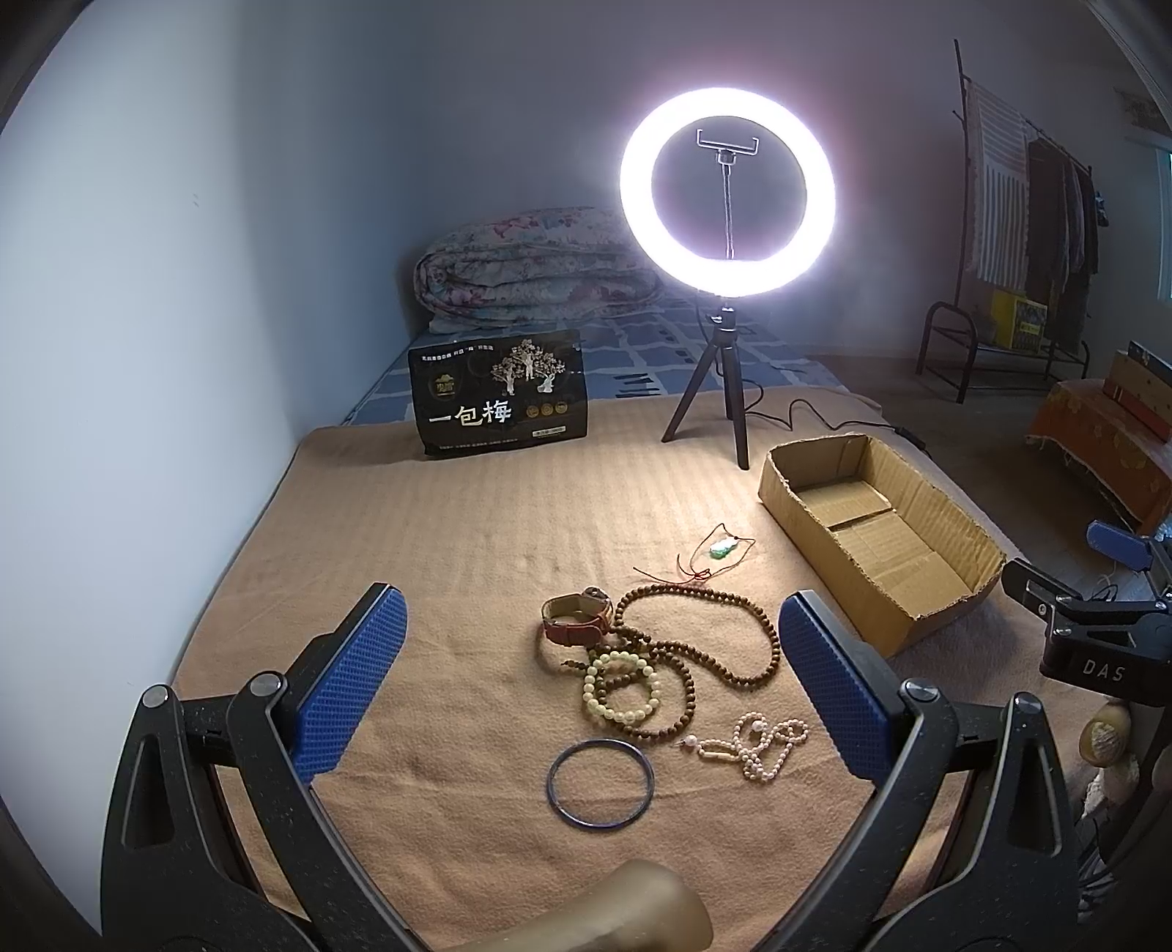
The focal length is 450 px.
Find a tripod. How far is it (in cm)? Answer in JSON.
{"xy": [722, 342], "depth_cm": 54.1}
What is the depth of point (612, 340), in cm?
108.1
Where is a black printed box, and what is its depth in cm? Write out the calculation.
Pixel: (482, 395)
Opposite edges: (413, 402), (584, 384)
Size in pixels = √((584 - 413)² + (402 - 384)²) = 172 px
True size ≈ 23.4 cm
Distance = focal length · true size / size in pixels = 450 · 23.4 / 172 = 61.2 cm
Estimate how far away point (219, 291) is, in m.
0.41
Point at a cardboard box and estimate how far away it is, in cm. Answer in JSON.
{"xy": [901, 556], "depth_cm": 38.5}
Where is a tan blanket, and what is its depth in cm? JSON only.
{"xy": [437, 788], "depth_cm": 24.0}
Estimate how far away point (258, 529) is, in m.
0.47
